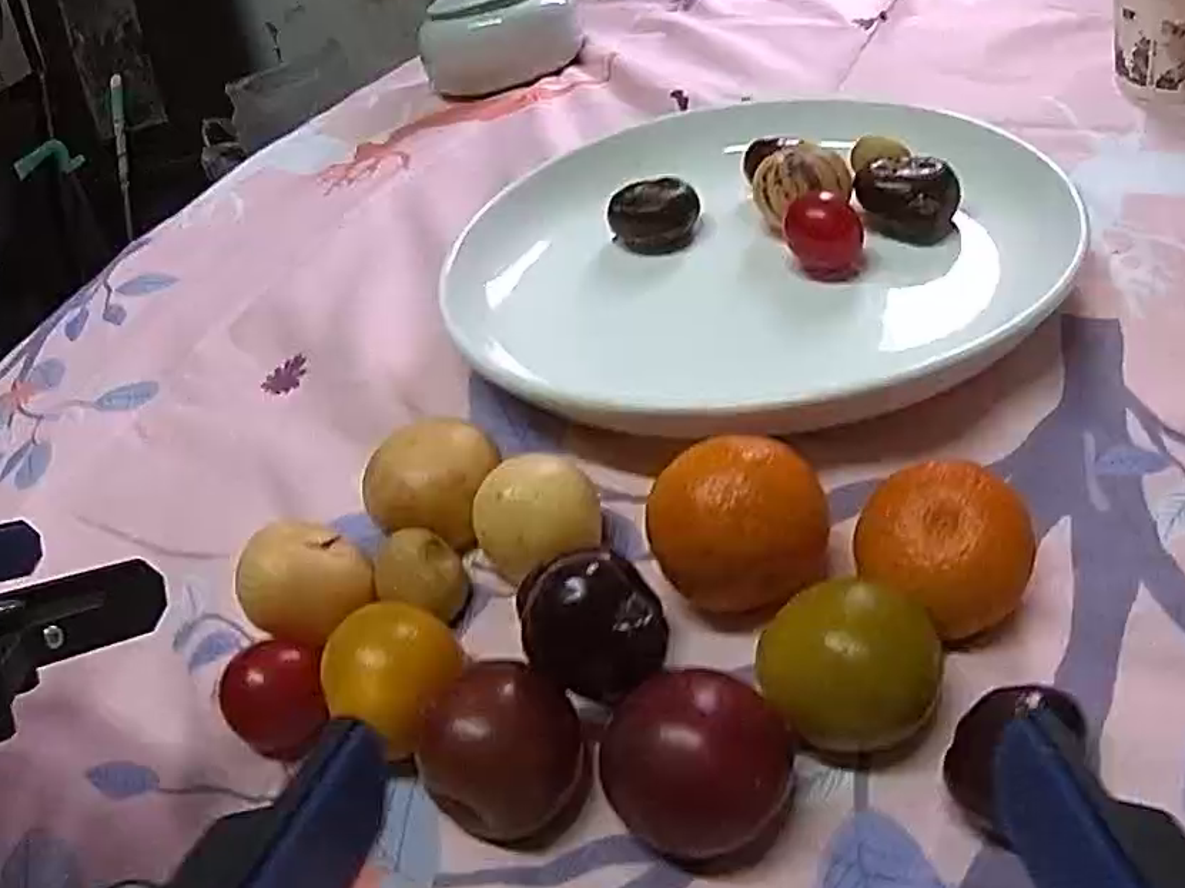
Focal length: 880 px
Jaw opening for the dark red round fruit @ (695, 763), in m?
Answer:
Somewhere near 0.038 m.
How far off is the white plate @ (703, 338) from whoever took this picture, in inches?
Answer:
The depth is 12.6 in.
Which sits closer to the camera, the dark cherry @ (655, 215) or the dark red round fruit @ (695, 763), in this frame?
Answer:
The dark red round fruit is closer.
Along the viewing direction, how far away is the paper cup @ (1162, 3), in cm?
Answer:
The camera is 40.3 cm from the paper cup @ (1162, 3).
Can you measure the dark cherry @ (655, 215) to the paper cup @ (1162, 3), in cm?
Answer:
Straight line: 33.7 cm.
